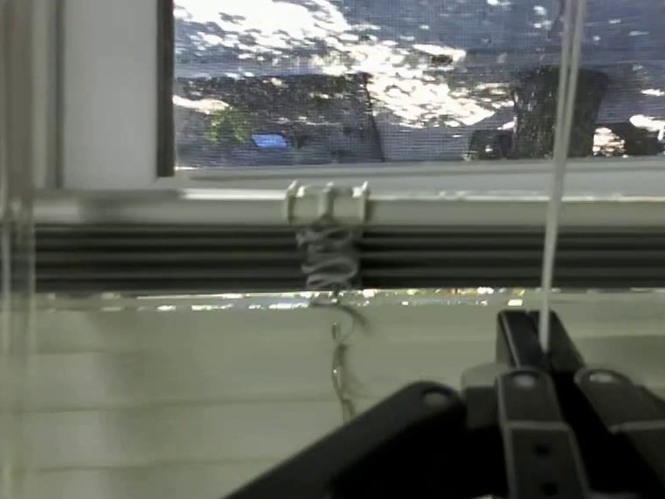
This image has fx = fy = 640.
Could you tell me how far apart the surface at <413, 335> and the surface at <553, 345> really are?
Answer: I get 7.6 centimeters.
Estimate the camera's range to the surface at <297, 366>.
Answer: Maybe 21.6 centimeters.
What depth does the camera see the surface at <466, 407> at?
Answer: 12.0 centimeters, roughly.
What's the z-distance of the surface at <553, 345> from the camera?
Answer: I'd say 14.0 centimeters.
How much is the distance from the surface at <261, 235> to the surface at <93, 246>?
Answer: About 5.7 centimeters, straight-line.
